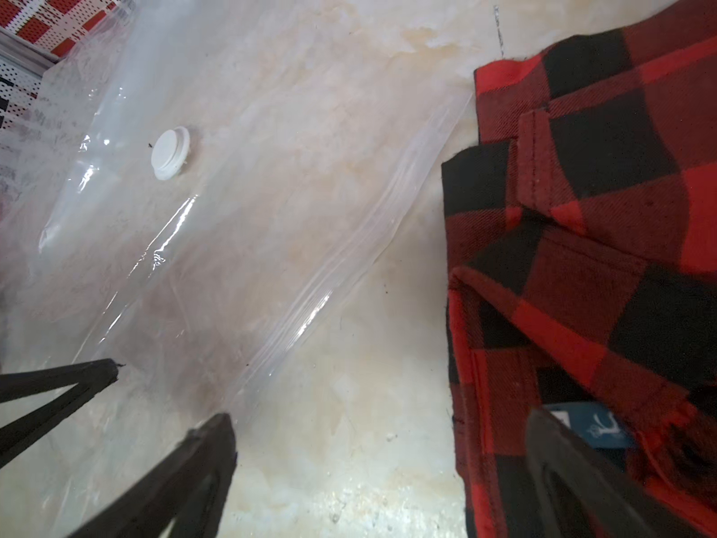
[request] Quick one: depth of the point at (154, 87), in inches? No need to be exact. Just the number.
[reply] 15
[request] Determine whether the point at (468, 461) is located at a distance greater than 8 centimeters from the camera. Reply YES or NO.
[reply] YES
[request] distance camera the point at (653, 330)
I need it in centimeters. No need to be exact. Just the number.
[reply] 11
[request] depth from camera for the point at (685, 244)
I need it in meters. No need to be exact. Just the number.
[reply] 0.11
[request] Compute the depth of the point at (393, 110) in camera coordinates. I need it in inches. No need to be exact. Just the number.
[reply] 9
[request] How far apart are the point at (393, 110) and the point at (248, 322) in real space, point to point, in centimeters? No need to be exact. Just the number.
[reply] 19
